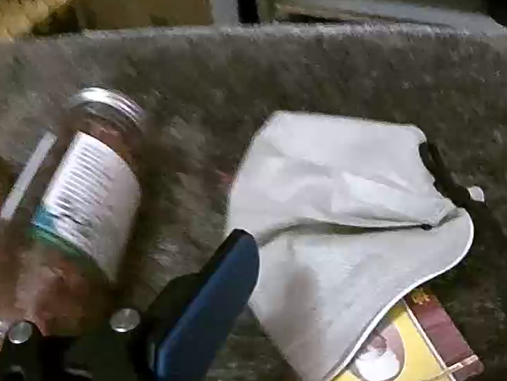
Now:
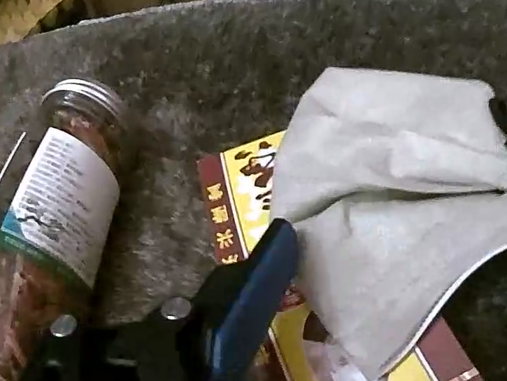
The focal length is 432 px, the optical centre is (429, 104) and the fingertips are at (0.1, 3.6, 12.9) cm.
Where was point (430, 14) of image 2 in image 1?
[426, 62]
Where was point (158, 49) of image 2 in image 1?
[170, 70]
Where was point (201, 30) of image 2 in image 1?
[211, 57]
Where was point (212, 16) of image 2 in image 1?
[221, 45]
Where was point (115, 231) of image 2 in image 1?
[136, 235]
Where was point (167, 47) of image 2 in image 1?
[179, 69]
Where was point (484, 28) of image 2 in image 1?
[473, 78]
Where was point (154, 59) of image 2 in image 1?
[166, 80]
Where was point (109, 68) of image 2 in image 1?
[122, 82]
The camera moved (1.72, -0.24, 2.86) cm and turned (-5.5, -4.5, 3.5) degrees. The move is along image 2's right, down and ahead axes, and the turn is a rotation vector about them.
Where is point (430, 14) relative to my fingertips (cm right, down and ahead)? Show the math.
Match in image 1: (426, 62)
Lens distortion: small
Corrected for the turn = (426, 62) rotated by (5.5, 4.5, -3.5) degrees = (456, 19)
Parallax in x = 456 − 430 = 26 px
Pixels from centre = 456 − 429 = 27 px
Depth = (focal length × move right − pixels from centre × move ahead) ÷ parallax = (432 × 1.72 − 27 × 2.86) ÷ 26 = (743.04 − 77.22) ÷ 26 = 665.82 ÷ 26 = 25.6 cm
Right of the camera = (x − centre x) × depth ÷ focal length = (430 − 429) × 25.6 ÷ 432 = 0.1 cm
Down from the camera = (y − centre y) × depth ÷ focal length = (14 − 104) × 25.6 ÷ 432 = -5.3 cm
Offset = (right, down, depth) − fingertips = (0.1, -5.3, 25.6) − (0.1, 3.6, 12.9) = (0.0, -8.9, 12.7) cm
If I closed now, would that point be between the fingertips? no
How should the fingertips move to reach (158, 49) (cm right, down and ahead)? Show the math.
Match in image 1: (170, 70)
Lens distortion: too large to triangulate
Depth by eye ≈ 23.8 cm
Right of the camera ≈ -17.6 cm
Down from the camera ≈ -3.6 cm
Offset = (right, down, depth) − fingertips = (-17.6, -3.6, 23.8) − (0.1, 3.6, 12.9) = (-17.7, -7.2, 10.9) cm
If I closed now, would that point be between the fingertips? no
